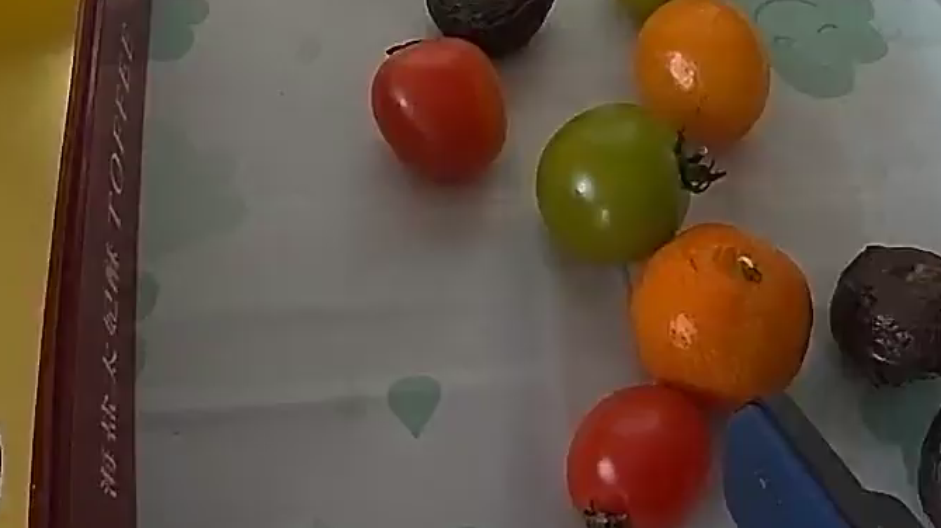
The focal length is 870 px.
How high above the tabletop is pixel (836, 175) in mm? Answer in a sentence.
Its height is 0 millimetres.
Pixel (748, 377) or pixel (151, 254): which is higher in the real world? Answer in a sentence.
Pixel (748, 377) is higher.
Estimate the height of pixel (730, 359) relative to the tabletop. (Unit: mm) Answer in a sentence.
Its height is 28 millimetres.
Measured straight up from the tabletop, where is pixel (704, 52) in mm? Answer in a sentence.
Its height is 27 millimetres.
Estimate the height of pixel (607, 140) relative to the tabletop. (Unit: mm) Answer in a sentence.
It's 32 millimetres up.
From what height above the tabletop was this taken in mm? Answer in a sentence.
The camera is at 184 millimetres.
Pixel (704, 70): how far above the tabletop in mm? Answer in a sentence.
Its height is 25 millimetres.
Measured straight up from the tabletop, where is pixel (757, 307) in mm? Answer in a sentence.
It's 31 millimetres up.
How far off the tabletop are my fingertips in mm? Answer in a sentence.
The drop is 56 millimetres.
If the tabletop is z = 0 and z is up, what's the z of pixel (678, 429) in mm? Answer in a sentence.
It's 25 millimetres up.
